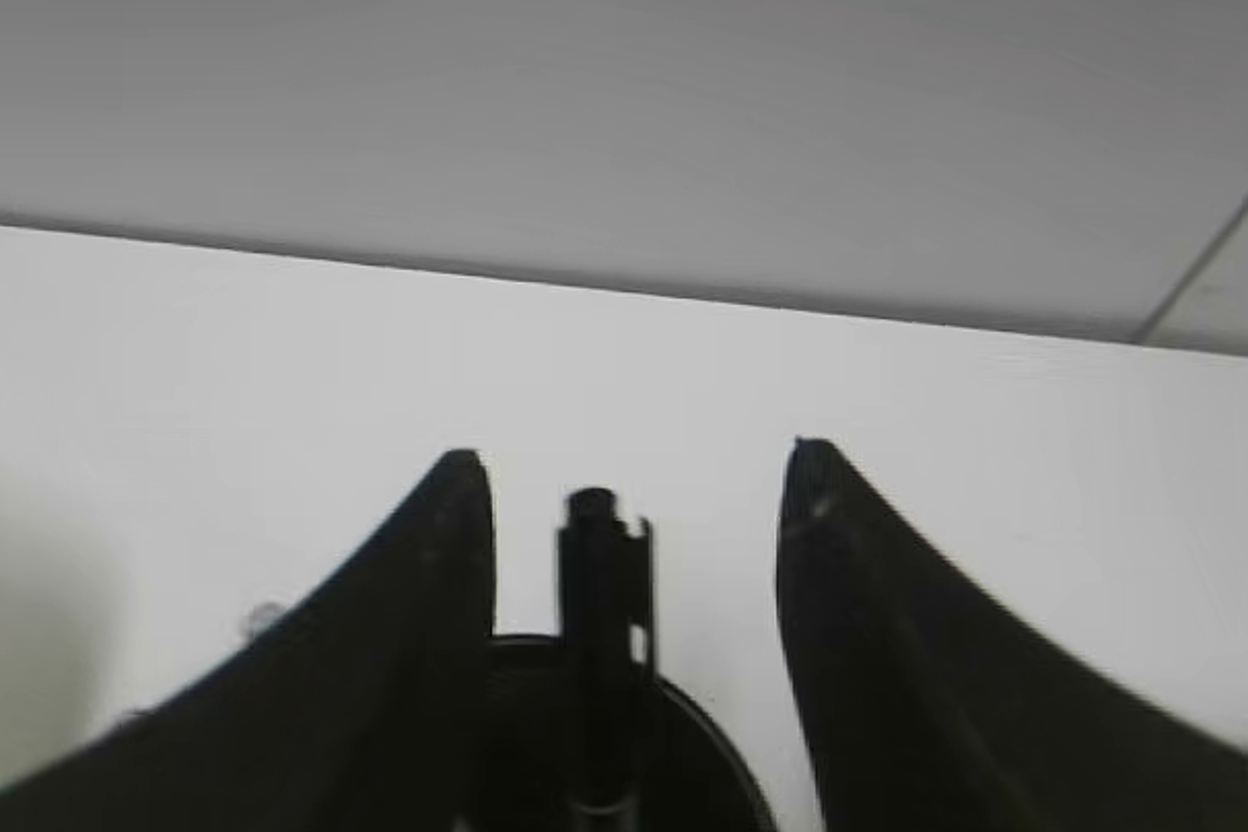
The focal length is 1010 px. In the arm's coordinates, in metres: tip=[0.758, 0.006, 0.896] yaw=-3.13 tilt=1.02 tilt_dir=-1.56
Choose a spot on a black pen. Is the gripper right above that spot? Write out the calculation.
Black pen: pixel (602, 641)
Where the gripper would land: (642, 597)
Gap right in the image ≈ -0.006 m
Gap up in the image ≈ -0.005 m
Image right, in the arm's axes = (cos(yaw), sin(yaw)) = (cos(-3.13), sin(-3.13)) = (-1.000, -0.012)
Image up, in the arm's axes = (-sin(yaw), cos(yaw)) = (0.012, -1.000)
Move = gap right × image right + gap up × image up = -0.006 × (-1.000, -0.012) + (-0.005) × (0.012, -1.000) = (0.006, 0.005) m
New position = tip + move = (0.758, 0.006) + (0.006, 0.005) = (0.764, 0.011) m
Distance to move = √(0.006² + 0.005²) = 0.008 m
Lined up (within 0.02 m)? 0.008 < 0.02, so yes
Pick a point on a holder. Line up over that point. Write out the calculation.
Holder: pixel (715, 765)
Where the gripper would land: (642, 597)
Gap right in the image ≈ 0.010 m
Gap up in the image ≈ -0.019 m
Image right, in the arm's axes = (cos(yaw), sin(yaw)) = (cos(-3.13), sin(-3.13)) = (-1.000, -0.012)
Image up, in the arm's axes = (-sin(yaw), cos(yaw)) = (0.012, -1.000)
Move = gap right × image right + gap up × image up = 0.010 × (-1.000, -0.012) + (-0.019) × (0.012, -1.000) = (-0.010, 0.019) m
New position = tip + move = (0.758, 0.006) + (-0.010, 0.019) = (0.748, 0.025) m
Distance to move = √((-0.010)² + 0.019²) = 0.021 m
Lined up to begin with (within 0.02 m)? 0.021 ≥ 0.02, so no
